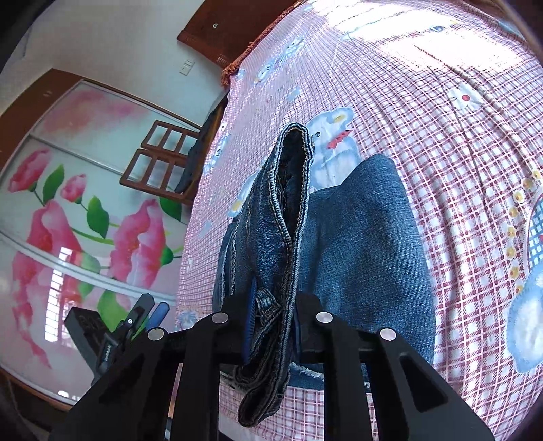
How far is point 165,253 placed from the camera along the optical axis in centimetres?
134.9

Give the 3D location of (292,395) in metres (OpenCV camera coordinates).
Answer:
(0.023, 0.184, 0.175)

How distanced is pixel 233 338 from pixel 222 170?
568 mm

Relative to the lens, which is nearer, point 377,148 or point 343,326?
point 343,326

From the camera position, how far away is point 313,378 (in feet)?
0.486

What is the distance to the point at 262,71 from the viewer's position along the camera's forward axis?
2.244ft

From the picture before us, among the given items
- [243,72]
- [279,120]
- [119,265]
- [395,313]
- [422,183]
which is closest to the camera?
[395,313]

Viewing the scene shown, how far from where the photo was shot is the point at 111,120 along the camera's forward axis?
130.2 centimetres

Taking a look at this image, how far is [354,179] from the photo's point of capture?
18.1cm

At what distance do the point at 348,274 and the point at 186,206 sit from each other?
5.336 ft

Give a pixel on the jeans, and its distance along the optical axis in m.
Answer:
(366, 237), 0.163 m

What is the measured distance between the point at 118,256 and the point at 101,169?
70.2 centimetres

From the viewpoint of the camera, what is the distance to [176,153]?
1354 mm

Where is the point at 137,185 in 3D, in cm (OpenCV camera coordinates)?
(-80.4, -25.5, 106.8)

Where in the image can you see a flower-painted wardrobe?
[85,220]

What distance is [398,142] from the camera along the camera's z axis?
0.180 m

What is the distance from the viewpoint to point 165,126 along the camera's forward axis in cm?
144.1

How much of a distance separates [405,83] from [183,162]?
1.438 meters

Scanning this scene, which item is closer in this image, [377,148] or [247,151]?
[377,148]

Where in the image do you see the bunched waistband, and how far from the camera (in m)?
(288, 203), 0.121 m
